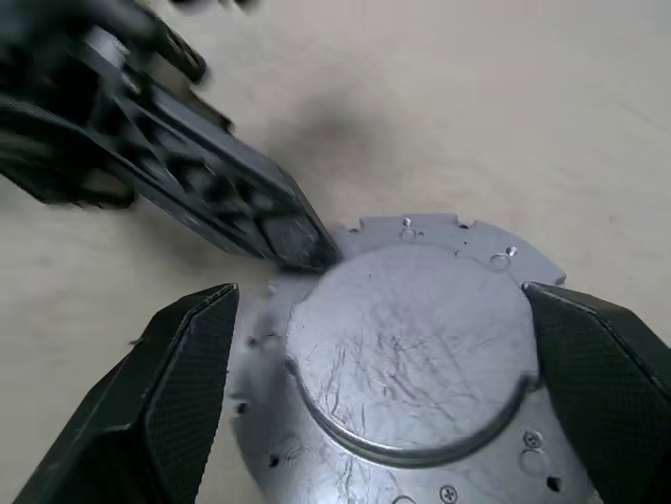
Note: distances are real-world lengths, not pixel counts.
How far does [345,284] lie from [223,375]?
3.7 centimetres

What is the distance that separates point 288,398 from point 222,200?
54 millimetres

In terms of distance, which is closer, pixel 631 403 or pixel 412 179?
pixel 631 403

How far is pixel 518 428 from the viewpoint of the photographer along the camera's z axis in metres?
0.084

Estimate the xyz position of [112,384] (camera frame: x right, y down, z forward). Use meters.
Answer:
(-0.032, 0.020, 0.061)

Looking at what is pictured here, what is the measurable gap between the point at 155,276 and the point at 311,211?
6.8 centimetres

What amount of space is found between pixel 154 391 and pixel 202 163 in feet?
0.207

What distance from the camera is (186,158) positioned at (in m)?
0.105

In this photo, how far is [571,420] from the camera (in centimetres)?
7.9

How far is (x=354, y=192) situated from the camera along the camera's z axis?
0.174 metres

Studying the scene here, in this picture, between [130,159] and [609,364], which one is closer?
[609,364]

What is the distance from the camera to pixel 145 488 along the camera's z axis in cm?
5.8

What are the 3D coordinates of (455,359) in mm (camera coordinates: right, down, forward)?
(28, 24, 92)

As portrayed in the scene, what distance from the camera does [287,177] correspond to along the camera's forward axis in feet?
0.361

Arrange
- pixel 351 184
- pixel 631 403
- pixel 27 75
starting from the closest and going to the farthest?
pixel 631 403
pixel 27 75
pixel 351 184

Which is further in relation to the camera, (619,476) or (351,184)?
(351,184)

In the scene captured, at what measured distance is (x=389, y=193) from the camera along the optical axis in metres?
0.174

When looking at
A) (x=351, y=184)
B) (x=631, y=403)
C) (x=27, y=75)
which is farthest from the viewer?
(x=351, y=184)

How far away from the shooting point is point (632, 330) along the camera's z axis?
0.070 metres

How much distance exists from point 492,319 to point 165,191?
0.299 feet

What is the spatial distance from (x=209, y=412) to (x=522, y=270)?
85mm

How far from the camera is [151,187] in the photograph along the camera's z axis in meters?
0.115

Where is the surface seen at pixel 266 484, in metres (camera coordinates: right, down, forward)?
(-0.013, 0.049, 0.086)
